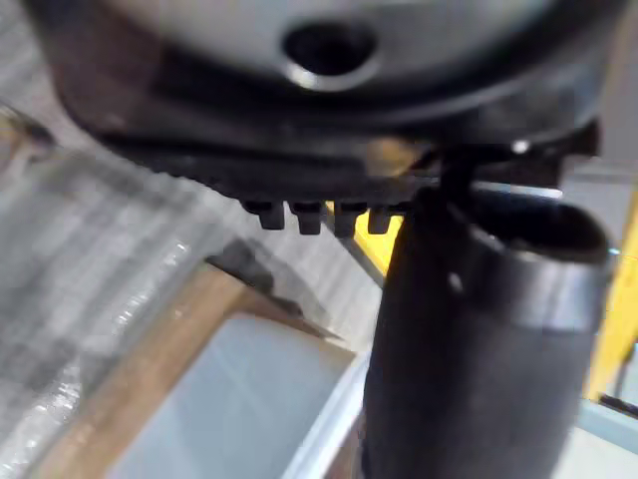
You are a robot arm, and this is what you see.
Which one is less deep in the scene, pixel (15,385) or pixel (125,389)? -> Pixel (15,385)
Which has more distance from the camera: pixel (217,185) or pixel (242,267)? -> Pixel (242,267)
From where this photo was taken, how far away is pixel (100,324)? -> 61.8 centimeters
